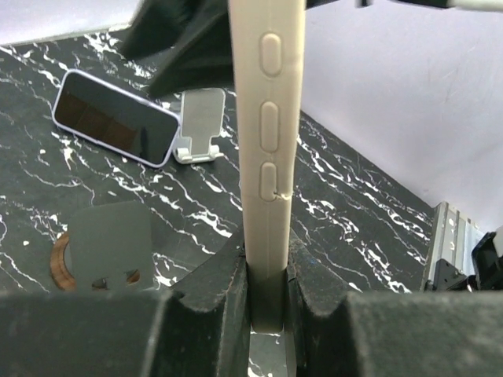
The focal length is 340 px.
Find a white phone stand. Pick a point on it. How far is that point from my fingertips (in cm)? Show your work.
Where the fingertips would meet: pixel (266, 232), depth ≈ 14.9 cm
White phone stand: pixel (203, 101), depth ≈ 45.6 cm
Ahead = object depth - fingertip depth = 45.6 - 14.9 = 30.7 cm
Right of the fingertips ≈ -9.0 cm
Down from the fingertips ≈ -13.9 cm
Distance = sqrt(ahead^2 + right^2 + down^2) = sqrt(30.7^2 + (-9.0)^2 + (-13.9)^2) = 34.9 cm
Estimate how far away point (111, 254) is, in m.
0.31
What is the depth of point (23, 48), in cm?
49.8
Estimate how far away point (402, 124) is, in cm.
69.4
